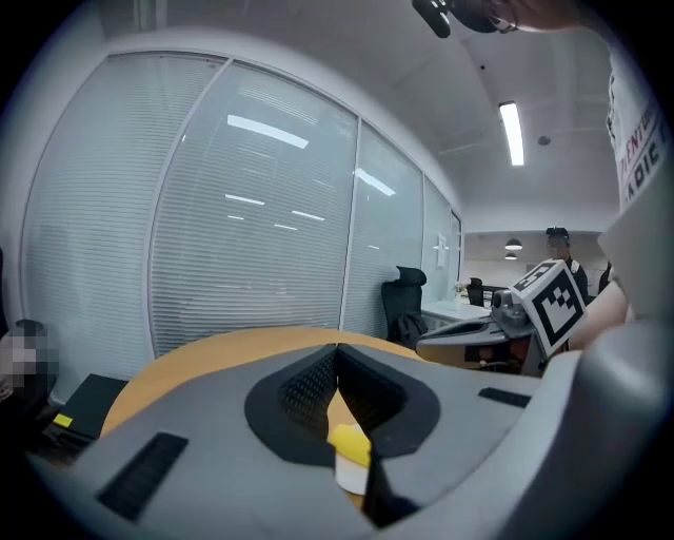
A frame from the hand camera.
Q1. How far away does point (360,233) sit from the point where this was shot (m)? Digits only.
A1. 1.094

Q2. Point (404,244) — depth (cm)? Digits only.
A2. 143.0

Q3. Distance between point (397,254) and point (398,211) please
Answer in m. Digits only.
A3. 0.400

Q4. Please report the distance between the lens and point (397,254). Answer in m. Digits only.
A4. 1.361

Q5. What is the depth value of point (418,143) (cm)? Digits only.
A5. 166.6

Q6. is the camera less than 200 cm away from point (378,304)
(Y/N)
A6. Y

